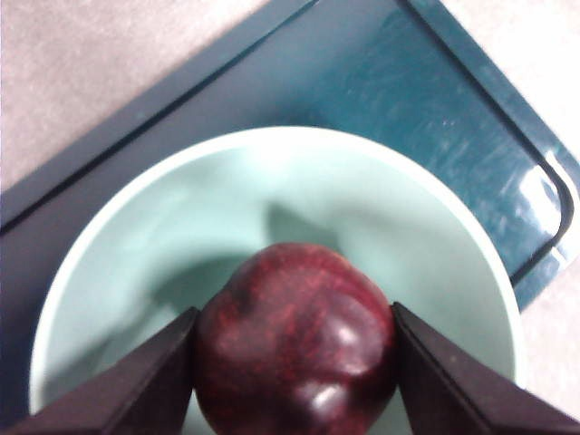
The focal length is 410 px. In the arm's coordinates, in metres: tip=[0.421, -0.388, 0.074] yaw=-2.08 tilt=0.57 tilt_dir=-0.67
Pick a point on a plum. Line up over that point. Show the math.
Plum: pixel (298, 340)
Spot straight below the gripper: (300, 317)
Offset right in the picture ≈ -0.003 m
Offset up in the picture ≈ -0.005 m
Picture right, in the arm's axes = (cos(yaw), sin(yaw)) = (cos(-2.08), sin(-2.08)) = (-0.487, -0.873)
Picture up, in the arm's axes = (-sin(yaw), cos(yaw)) = (0.873, -0.487)
Move = offset right × picture right + offset up × picture up = -0.003 × (-0.487, -0.873) + (-0.005) × (0.873, -0.487) = (-0.003, 0.005) m
Target = tip + move = (0.421, -0.388) + (-0.003, 0.005) = (0.418, -0.383) m
Length of the move = √((-0.003)² + 0.005²) = 0.006 m
Lined up to begin with (within 0.02 m)? 0.006 < 0.02, so yes
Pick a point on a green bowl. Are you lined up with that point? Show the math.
Green bowl: pixel (118, 244)
Spot straight below the gripper: (300, 317)
Offset right in the picture ≈ -0.050 m
Offset up in the picture ≈ 0.020 m
Picture right, in the arm's axes = (cos(yaw), sin(yaw)) = (cos(-2.08), sin(-2.08)) = (-0.487, -0.873)
Picture up, in the arm's axes = (-sin(yaw), cos(yaw)) = (0.873, -0.487)
Move = offset right × picture right + offset up × picture up = -0.050 × (-0.487, -0.873) + 0.020 × (0.873, -0.487) = (0.042, 0.034) m
Target = tip + move = (0.421, -0.388) + (0.042, 0.034) = (0.463, -0.354) m
Length of the move = √(0.042² + 0.034²) = 0.054 m
Lined up (within 0.02 m)? 0.054 ≥ 0.02, so no
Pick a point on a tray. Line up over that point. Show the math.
Tray: pixel (434, 101)
Spot straight below the gripper: (300, 317)
Offset right in the picture ≈ 0.063 m
Offset up in the picture ≈ 0.089 m
Picture right, in the arm's axes = (cos(yaw), sin(yaw)) = (cos(-2.08), sin(-2.08)) = (-0.487, -0.873)
Picture up, in the arm's axes = (-sin(yaw), cos(yaw)) = (0.873, -0.487)
Move = offset right × picture right + offset up × picture up = 0.063 × (-0.487, -0.873) + 0.089 × (0.873, -0.487) = (0.047, -0.098) m
Target = tip + move = (0.421, -0.388) + (0.047, -0.098) = (0.468, -0.486) m
Length of the move = √(0.047² + (-0.098)²) = 0.109 m
Lined up to begin with (within 0.02 m)? 0.109 ≥ 0.02, so no
